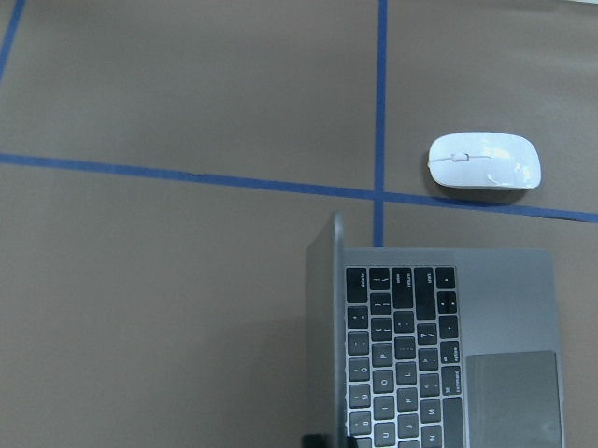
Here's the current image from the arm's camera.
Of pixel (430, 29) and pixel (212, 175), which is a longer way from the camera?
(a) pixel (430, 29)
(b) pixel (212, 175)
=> (a) pixel (430, 29)
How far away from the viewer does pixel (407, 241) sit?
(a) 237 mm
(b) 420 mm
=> (b) 420 mm
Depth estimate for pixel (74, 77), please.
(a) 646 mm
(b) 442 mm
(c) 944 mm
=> (b) 442 mm
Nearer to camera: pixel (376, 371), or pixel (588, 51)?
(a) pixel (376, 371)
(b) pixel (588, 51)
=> (a) pixel (376, 371)
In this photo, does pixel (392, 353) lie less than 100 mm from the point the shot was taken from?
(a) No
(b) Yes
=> (a) No
